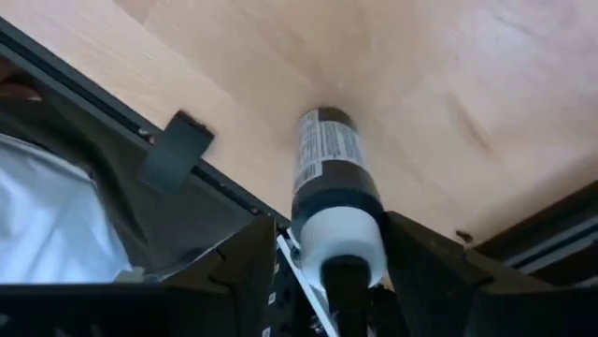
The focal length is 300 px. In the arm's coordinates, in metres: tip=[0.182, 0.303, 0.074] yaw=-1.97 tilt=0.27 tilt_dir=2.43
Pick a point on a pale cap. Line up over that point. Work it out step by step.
Pale cap: pixel (344, 236)
Spot straight below the gripper: (329, 221)
Offset right in the image: about 0.003 m
Offset up in the image: about 0.013 m, ignoring height (the point only appears below the landing spot because of the viewpoint)
Image right, in the arm's axes = (cos(yaw), sin(yaw)) = (cos(-1.97), sin(-1.97)) = (-0.389, -0.921)
Image up, in the arm's axes = (-sin(yaw), cos(yaw)) = (0.921, -0.389)
Move = offset right * image right + offset up * image up = 0.003 * (-0.389, -0.921) + 0.013 * (0.921, -0.389) = (0.011, -0.008) m
New position = tip + move = (0.182, 0.303) + (0.011, -0.008) = (0.193, 0.295) m
Length of the move = sqrt(0.011^2 + (-0.008)^2) = 0.014 m
Lined up already (within 0.02 m)? 0.014 < 0.02, so yes
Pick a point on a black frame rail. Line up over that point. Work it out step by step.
Black frame rail: pixel (79, 84)
Spot straight below the gripper: (329, 221)
Offset right in the image: about -0.144 m
Offset up in the image: about 0.018 m
Image right, in the arm's axes = (cos(yaw), sin(yaw)) = (cos(-1.97), sin(-1.97)) = (-0.389, -0.921)
Image up, in the arm's axes = (-sin(yaw), cos(yaw)) = (0.921, -0.389)
Move = offset right * image right + offset up * image up = -0.144 * (-0.389, -0.921) + 0.018 * (0.921, -0.389) = (0.073, 0.126) m
New position = tip + move = (0.182, 0.303) + (0.073, 0.126) = (0.255, 0.429) m
Length of the move = sqrt(0.073^2 + 0.126^2) = 0.146 m
Lined up already (within 0.02 m)? 0.146 >= 0.02, so no
